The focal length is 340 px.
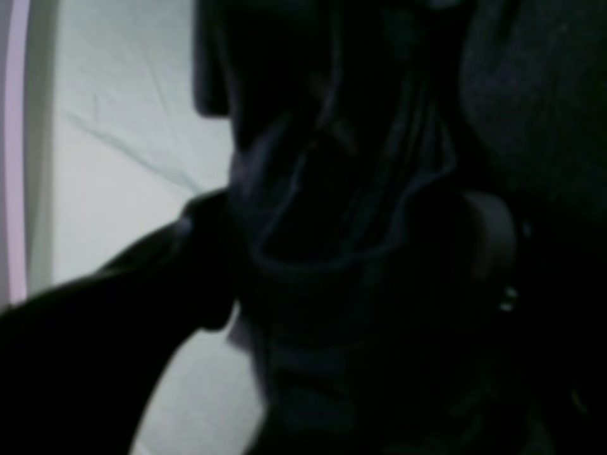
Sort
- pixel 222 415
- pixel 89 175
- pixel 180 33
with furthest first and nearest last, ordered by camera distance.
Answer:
pixel 89 175
pixel 222 415
pixel 180 33

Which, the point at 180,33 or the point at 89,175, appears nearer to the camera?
the point at 180,33

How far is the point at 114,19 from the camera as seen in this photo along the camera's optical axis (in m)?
0.226

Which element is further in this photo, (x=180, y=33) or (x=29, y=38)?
(x=29, y=38)

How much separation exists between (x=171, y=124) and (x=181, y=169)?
0.026m

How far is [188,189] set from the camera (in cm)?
20.8

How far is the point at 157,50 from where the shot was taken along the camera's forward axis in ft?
0.663

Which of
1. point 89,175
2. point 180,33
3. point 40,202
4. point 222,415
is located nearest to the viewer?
point 180,33

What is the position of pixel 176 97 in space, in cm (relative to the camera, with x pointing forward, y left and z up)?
(19.9, 6.8, 7.1)

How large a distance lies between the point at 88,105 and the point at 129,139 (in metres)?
0.062

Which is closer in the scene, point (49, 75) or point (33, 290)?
point (49, 75)

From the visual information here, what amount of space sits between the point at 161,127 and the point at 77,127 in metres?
0.126

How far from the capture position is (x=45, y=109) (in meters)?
0.333

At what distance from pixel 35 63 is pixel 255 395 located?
1.112ft

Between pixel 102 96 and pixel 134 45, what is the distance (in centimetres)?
5.7

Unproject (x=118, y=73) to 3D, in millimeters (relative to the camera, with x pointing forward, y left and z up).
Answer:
(235, 116, 98)

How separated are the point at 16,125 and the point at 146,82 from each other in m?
0.261

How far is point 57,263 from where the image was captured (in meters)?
0.389

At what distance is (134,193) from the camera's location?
0.830 ft

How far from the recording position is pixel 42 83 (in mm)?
326

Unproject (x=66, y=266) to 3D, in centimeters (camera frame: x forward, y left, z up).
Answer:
(37.2, 23.4, -3.9)

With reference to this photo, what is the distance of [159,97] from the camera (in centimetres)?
20.9

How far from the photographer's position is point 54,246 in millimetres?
384
